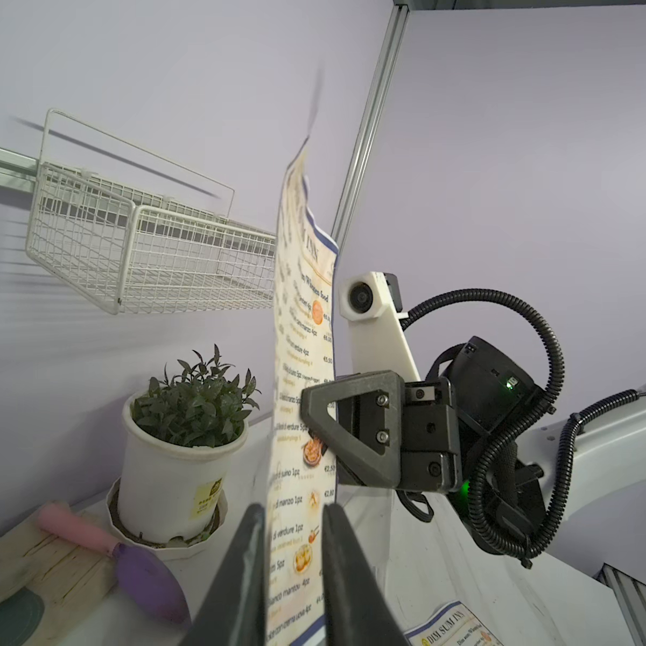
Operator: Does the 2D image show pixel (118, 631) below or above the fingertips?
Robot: Pixel (118, 631) appears below the fingertips in the 2D image.
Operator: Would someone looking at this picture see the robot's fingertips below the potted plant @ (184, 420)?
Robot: Yes.
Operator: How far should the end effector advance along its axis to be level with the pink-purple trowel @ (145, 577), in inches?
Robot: The pink-purple trowel @ (145, 577): 6.6 inches.
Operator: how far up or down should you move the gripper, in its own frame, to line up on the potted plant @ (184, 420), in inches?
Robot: The TCP, moving up or down in the tool frame to center on the potted plant @ (184, 420), needs to go 8.7 inches down.
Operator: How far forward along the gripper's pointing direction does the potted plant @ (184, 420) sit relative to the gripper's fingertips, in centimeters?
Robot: About 28.6 centimeters along the axis.
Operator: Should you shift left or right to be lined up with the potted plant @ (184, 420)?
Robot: The answer is left.
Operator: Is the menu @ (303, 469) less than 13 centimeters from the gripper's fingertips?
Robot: Yes.
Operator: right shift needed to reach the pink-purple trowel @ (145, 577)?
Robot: No.
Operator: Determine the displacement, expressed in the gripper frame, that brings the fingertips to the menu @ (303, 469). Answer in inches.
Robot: The hand-frame displacement from the fingertips to the menu @ (303, 469) is 0.1 inches to the right, 2.2 inches down and 2.6 inches forward.
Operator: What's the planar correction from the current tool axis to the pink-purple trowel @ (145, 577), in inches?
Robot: It's 6.5 inches to the left and 12.6 inches down in the gripper's frame.
